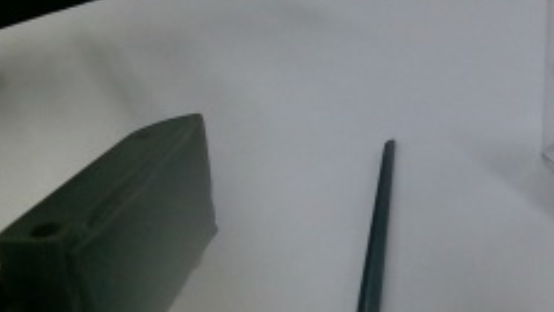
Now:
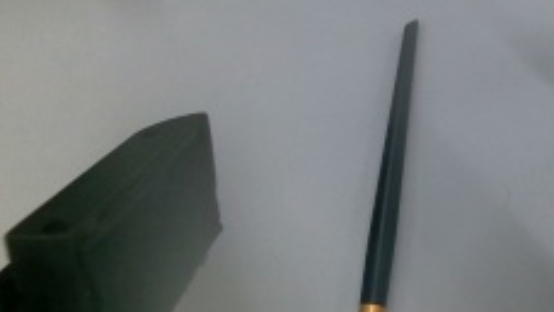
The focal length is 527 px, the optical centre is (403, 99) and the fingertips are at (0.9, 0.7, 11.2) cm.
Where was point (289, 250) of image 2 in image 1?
out of view
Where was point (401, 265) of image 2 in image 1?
out of view
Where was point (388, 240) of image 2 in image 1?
[374, 298]
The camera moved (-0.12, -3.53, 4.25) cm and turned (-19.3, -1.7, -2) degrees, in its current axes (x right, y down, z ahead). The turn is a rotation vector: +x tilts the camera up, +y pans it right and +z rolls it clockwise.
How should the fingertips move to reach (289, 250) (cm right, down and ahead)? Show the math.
In image 1: out of view, so can't triangulate
Estimated depth ~ 16.0 cm
Right of the camera = (x - centre x) * depth / focal length = (289 - 403) * 16.0 / 527 = -3.5 cm
Down from the camera = (y - centre y) * depth / focal length = (250 - 99) * 16.0 / 527 = 4.6 cm
From the fingertips = (right, down, depth) - fingertips = (-3.5, 4.6, 16.0) - (0.9, 0.7, 11.2) = (-4.4, 3.9, 4.8) cm
Between the fingers? no
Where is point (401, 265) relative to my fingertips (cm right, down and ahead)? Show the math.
In image 1: out of view, so can't triangulate
Estimated depth ~ 15.4 cm
Right of the camera = (x - centre x) * depth / focal length = (401 - 403) * 15.4 / 527 = -0.1 cm
Down from the camera = (y - centre y) * depth / focal length = (265 - 99) * 15.4 / 527 = 4.9 cm
From the fingertips = (right, down, depth) - fingertips = (-0.1, 4.9, 15.4) - (0.9, 0.7, 11.2) = (-1.0, 4.2, 4.2) cm
Between the fingers? no
